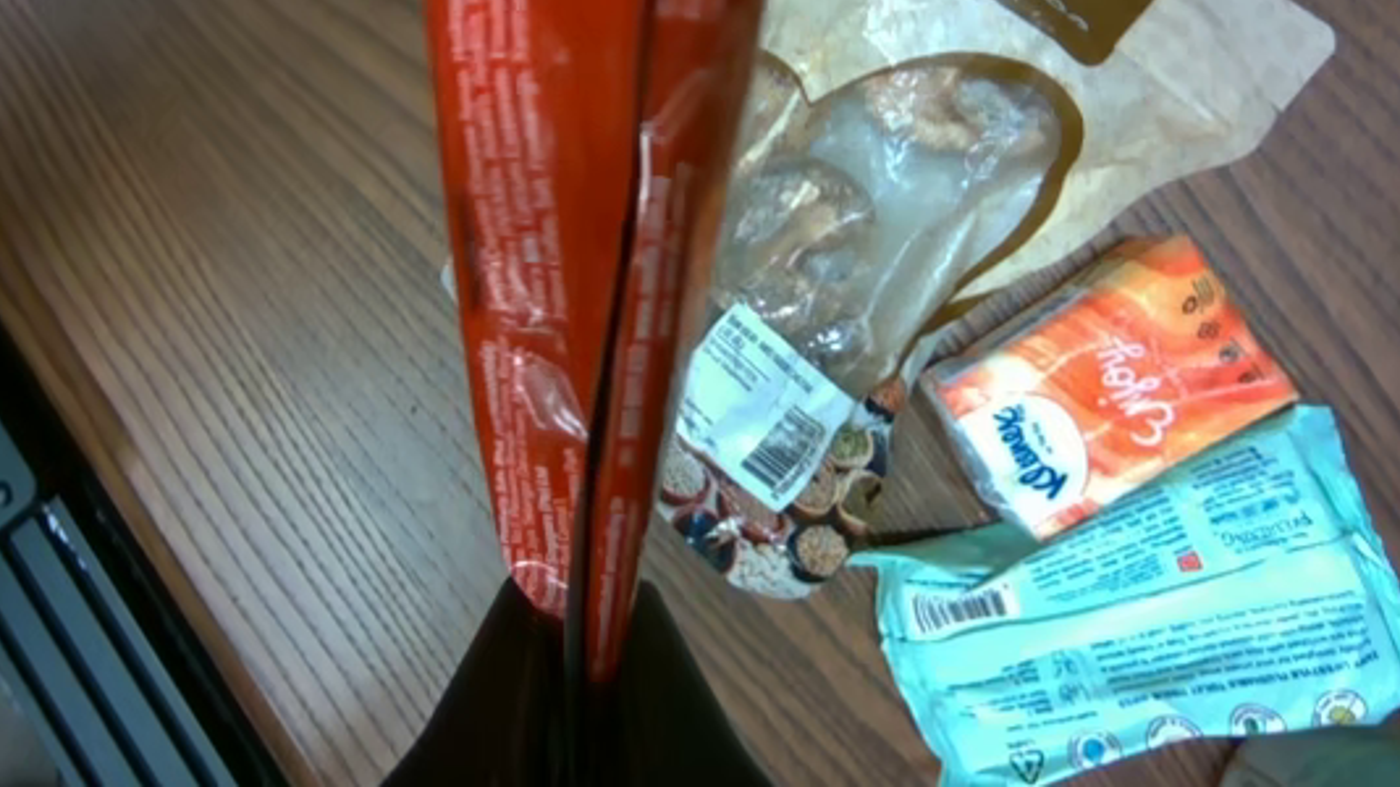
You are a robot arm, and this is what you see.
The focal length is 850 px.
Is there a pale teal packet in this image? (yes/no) Yes.
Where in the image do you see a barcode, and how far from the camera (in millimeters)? (772, 426), 235 mm
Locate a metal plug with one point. I don't see the metal plug anywhere in the frame.
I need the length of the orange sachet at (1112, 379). 79 mm or so.
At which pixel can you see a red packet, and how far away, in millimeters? (580, 237), 74 mm
